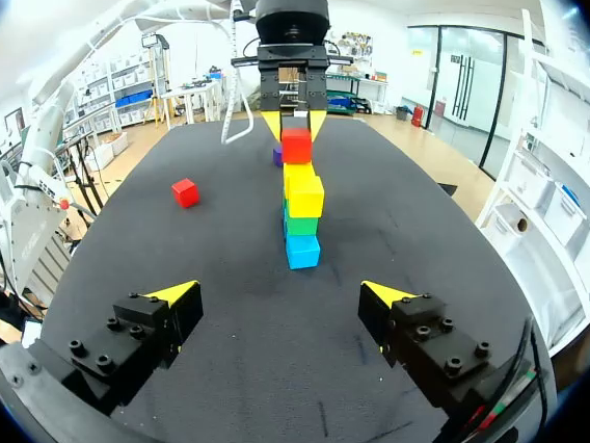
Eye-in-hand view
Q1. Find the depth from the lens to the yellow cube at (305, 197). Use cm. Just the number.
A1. 19.6

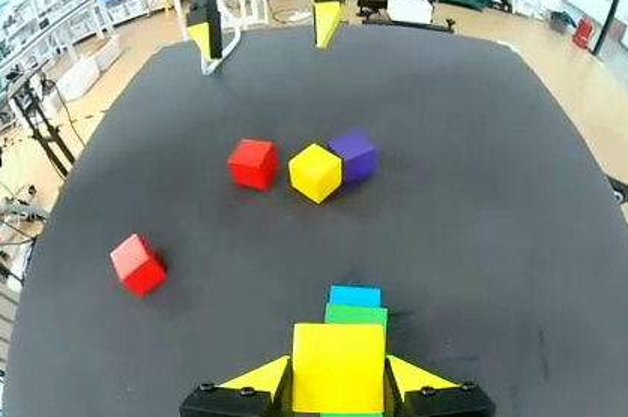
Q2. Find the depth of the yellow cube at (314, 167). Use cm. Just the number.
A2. 23.8

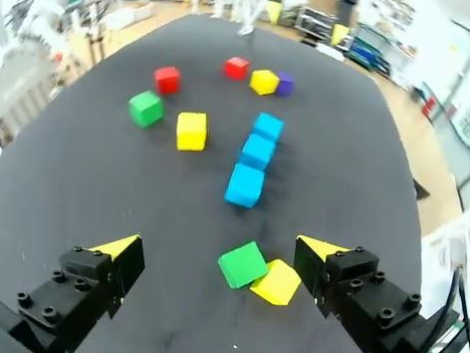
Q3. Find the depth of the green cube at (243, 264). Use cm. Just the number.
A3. 15.4

